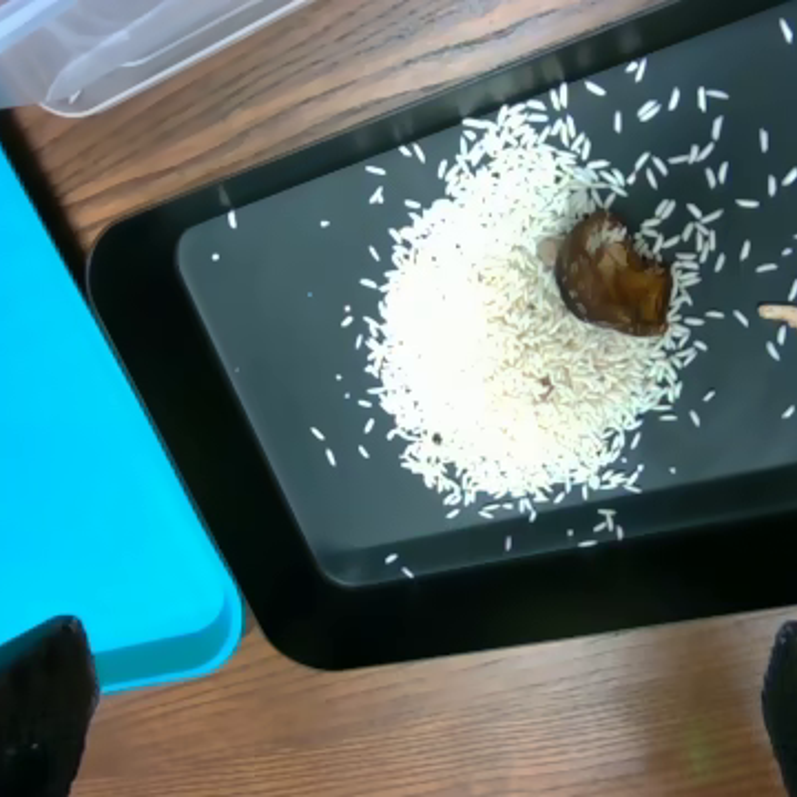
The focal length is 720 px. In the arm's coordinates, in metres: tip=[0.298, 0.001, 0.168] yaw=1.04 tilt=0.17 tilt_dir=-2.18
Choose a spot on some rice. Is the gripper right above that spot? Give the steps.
Rice: pixel (497, 353)
Going straight down, the gripper lands at: (512, 301)
Gap right in the picture ≈ -0.005 m
Gap up in the picture ≈ -0.019 m
Picture right, in the arm's axes = (cos(yaw), sin(yaw)) = (cos(1.04), sin(1.04)) = (0.506, 0.862)
Picture up, in the arm's axes = (-sin(yaw), cos(yaw)) = (-0.862, 0.506)
Move = gap right · picture right + gap up · picture up = -0.005 · (0.506, 0.862) + (-0.019) · (-0.862, 0.506) = (0.014, -0.014) m
Target = tip + move = (0.298, 0.001) + (0.014, -0.014) = (0.312, -0.013) m
Length of the move = √(0.014² + (-0.014)²) = 0.01980 m
Lined up (within 0.02 m)? 0.01980 < 0.02, so yes
